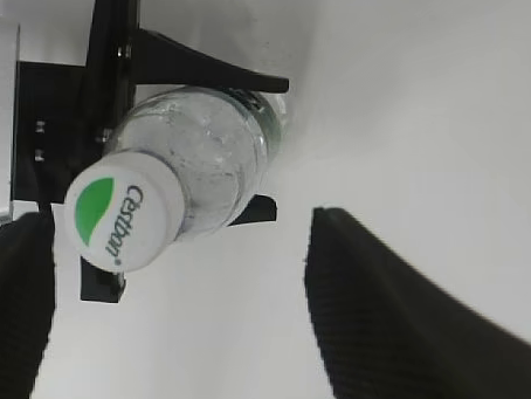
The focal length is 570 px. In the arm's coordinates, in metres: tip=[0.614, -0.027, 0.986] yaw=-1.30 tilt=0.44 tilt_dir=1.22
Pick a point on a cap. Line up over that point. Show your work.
Cap: at (117, 219)
Spot straight below the gripper: (309, 115)
Error right in the image ~ -0.023 m
Error up in the image ~ 0.000 m
Image right, in the arm's axes = (cos(yaw), sin(yaw)) = (cos(-1.30), sin(-1.30)) = (0.267, -0.964)
Image up, in the arm's axes = (-sin(yaw), cos(yaw)) = (0.964, 0.267)
Move = error right * image right + error up * image up = -0.023 * (0.267, -0.964) + 0.000 * (0.964, 0.267) = (-0.006, 0.022) m
Goal = tip + move = (0.614, -0.027) + (-0.006, 0.022) = (0.608, -0.005) m
Distance to move = sqrt((-0.006)**2 + 0.022**2) = 0.023 m
Lined up to begin with (within 0.02 m)? 0.023 >= 0.02, so no
